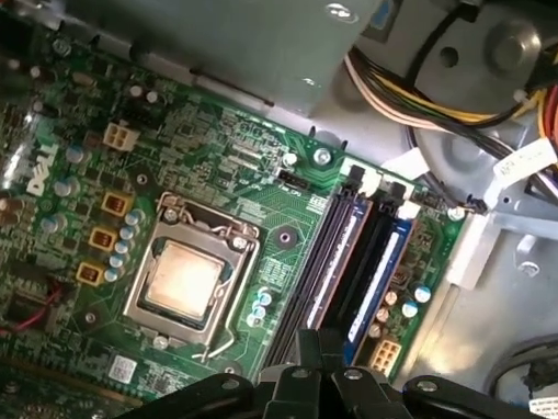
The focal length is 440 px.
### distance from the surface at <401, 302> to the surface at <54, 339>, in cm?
about 17.6 cm

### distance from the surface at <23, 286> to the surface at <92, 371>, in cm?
about 5.5 cm

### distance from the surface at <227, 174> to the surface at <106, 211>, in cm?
about 6.1 cm

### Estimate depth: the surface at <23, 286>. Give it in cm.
about 21.4 cm

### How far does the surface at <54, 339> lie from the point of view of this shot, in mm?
about 217 mm

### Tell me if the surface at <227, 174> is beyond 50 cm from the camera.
no

